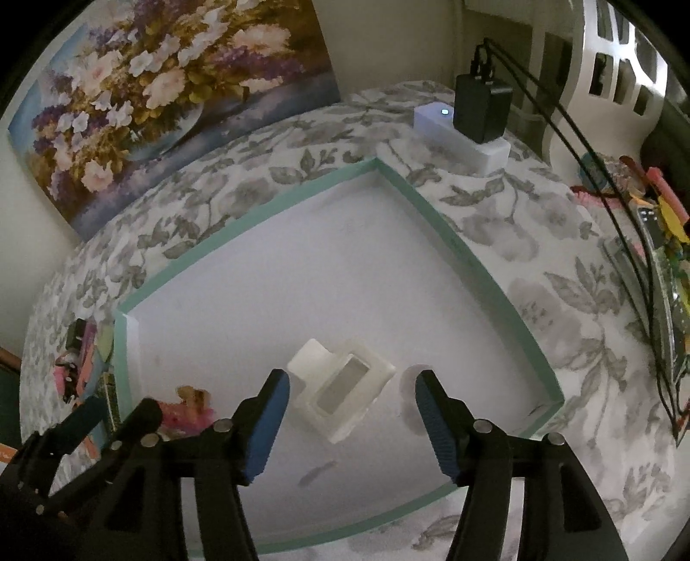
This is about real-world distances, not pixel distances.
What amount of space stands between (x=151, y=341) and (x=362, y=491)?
22.0 cm

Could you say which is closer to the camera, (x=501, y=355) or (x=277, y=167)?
(x=501, y=355)

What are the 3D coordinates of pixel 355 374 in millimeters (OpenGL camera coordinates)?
(3, -37, -135)

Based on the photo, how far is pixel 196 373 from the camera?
0.178 metres

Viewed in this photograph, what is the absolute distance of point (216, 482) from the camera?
0.050 meters

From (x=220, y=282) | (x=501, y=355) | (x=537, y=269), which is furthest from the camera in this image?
(x=220, y=282)

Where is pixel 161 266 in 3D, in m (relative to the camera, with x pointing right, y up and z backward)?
(-0.206, 0.041, -0.237)

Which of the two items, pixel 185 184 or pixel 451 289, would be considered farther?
pixel 185 184

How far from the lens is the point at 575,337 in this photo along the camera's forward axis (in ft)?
0.470

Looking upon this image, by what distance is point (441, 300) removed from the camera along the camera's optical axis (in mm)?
170

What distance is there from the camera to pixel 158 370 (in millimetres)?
185

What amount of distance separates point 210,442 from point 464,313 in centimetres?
15.8

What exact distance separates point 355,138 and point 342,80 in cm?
18.2

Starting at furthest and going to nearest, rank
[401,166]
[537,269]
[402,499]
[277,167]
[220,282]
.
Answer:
[277,167], [401,166], [220,282], [537,269], [402,499]

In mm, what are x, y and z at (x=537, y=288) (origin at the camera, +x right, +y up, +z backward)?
(142, 12, -164)

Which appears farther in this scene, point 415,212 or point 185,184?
point 185,184

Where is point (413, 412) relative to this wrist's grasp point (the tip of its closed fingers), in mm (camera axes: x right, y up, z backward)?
(37, -28, -16)

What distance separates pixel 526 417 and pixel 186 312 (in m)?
0.271

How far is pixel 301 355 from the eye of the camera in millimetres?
136

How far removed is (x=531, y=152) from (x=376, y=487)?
1.215ft

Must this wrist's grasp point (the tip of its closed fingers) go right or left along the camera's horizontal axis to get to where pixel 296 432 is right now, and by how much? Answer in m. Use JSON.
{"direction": "left", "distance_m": 0.034}

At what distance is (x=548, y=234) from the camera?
18.0 cm

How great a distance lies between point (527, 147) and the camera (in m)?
0.231

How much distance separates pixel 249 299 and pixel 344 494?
6.06 inches

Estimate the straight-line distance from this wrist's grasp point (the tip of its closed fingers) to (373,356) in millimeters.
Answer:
15

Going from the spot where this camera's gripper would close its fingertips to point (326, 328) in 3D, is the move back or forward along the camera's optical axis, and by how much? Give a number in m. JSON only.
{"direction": "forward", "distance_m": 0.047}

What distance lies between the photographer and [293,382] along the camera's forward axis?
0.164 meters
